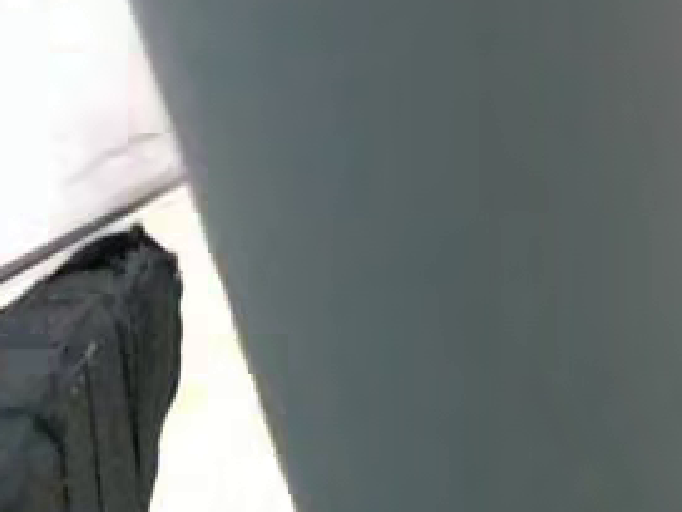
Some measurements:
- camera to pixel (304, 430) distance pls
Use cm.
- ~6.0 cm
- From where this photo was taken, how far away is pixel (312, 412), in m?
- ~0.059 m
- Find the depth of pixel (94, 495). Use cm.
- ~7.7 cm
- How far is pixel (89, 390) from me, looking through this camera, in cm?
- ~7.7 cm
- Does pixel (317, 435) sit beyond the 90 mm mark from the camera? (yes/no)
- no
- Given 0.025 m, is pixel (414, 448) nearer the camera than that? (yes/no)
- no
